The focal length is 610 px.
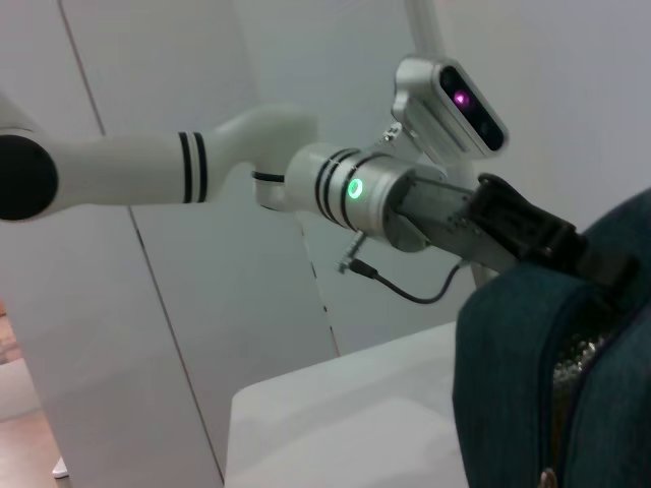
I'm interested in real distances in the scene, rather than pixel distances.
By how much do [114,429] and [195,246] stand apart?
1.745 feet

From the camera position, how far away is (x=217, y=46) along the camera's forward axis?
4.532 ft

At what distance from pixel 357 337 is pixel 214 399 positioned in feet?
1.335

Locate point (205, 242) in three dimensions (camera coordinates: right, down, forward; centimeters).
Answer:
(-30.8, -0.8, 150.3)

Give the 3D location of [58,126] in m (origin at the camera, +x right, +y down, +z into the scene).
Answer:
(-0.621, -0.271, 1.411)

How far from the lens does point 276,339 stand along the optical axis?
5.182 ft

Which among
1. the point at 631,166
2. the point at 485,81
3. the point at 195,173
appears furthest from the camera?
the point at 485,81

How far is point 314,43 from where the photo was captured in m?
1.350

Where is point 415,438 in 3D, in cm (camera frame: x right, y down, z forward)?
(7.2, 16.7, 53.4)

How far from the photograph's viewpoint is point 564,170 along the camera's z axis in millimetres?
947

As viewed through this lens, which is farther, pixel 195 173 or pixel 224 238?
pixel 224 238

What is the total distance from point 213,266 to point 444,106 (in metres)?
1.137

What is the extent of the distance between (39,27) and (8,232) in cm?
47.7

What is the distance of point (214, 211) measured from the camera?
58.45 inches

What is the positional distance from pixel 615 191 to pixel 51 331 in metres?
1.306

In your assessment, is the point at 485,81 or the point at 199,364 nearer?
the point at 485,81

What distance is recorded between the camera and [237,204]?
148.4 cm

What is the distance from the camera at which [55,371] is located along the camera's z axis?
154.8cm

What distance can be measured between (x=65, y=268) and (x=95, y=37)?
545mm

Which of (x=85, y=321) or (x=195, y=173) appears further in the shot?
(x=85, y=321)

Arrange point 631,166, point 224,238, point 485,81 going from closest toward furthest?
point 631,166 → point 485,81 → point 224,238

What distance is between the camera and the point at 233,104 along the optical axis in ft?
4.624

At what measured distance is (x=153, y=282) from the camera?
1.516m
